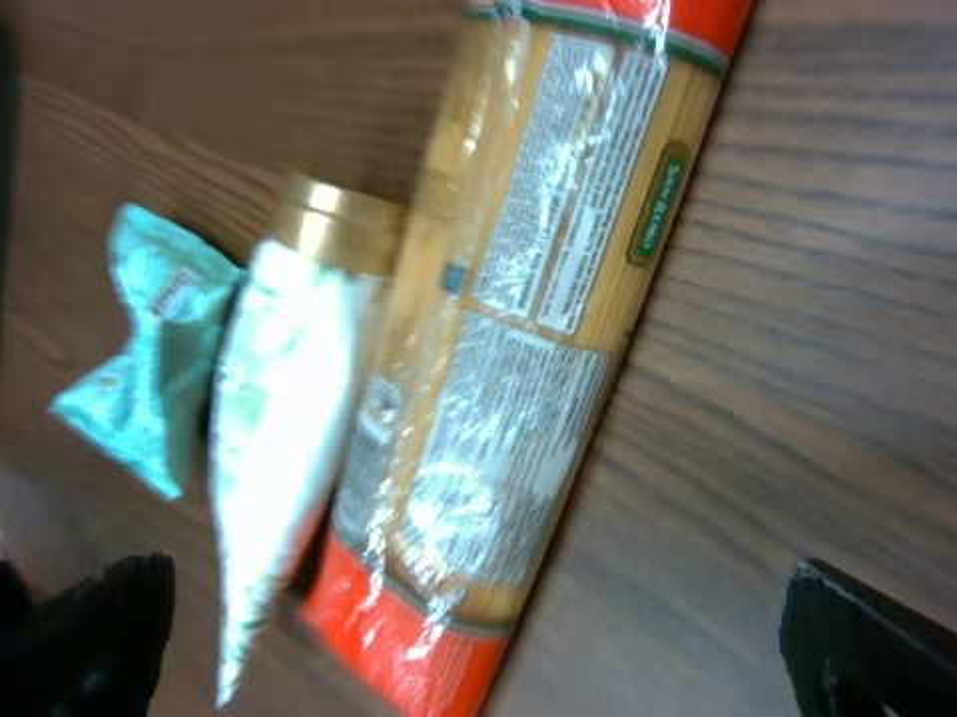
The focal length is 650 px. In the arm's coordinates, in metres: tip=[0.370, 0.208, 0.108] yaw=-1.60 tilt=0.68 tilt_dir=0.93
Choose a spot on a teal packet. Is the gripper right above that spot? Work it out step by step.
Teal packet: pixel (130, 407)
Spot straight below the gripper: (692, 455)
Error right in the picture ~ -0.267 m
Error up in the picture ~ -0.006 m (measured parallel to the ground, though from here the point appears above the landing spot)
Picture right, in the arm's axes = (cos(yaw), sin(yaw)) = (cos(-1.60), sin(-1.60)) = (-0.029, -1.000)
Picture up, in the arm's axes = (-sin(yaw), cos(yaw)) = (1.000, -0.029)
Move = error right * picture right + error up * picture up = -0.267 * (-0.029, -1.000) + (-0.006) * (1.000, -0.029) = (0.002, 0.267) m
Goal = tip + move = (0.370, 0.208) + (0.002, 0.267) = (0.372, 0.475) m
Length of the move = sqrt(0.002**2 + 0.267**2) = 0.267 m
Lined up (within 0.02 m)? 0.267 >= 0.02, so no
